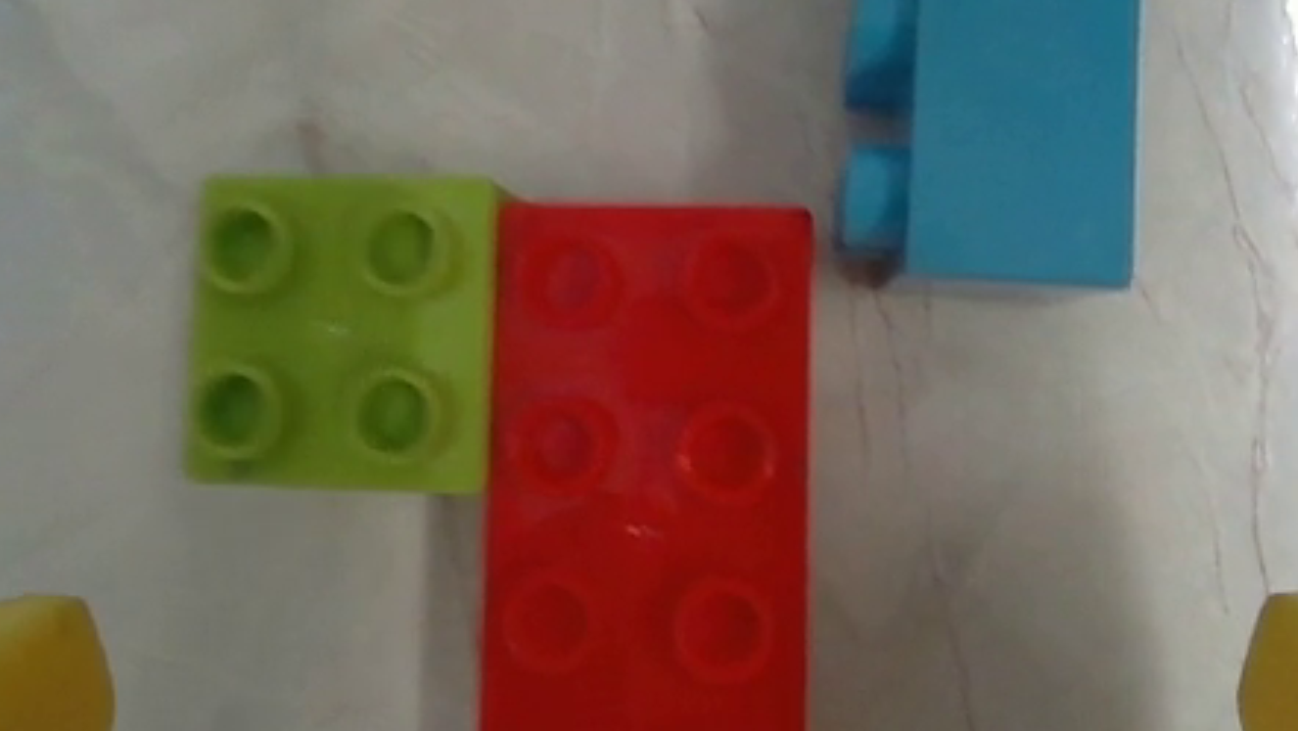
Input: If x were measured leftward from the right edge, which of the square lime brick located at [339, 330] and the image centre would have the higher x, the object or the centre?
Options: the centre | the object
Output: the object
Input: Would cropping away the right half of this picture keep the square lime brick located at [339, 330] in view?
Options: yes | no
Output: yes
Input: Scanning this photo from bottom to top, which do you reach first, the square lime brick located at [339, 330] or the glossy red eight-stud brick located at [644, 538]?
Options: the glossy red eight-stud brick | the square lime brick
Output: the glossy red eight-stud brick
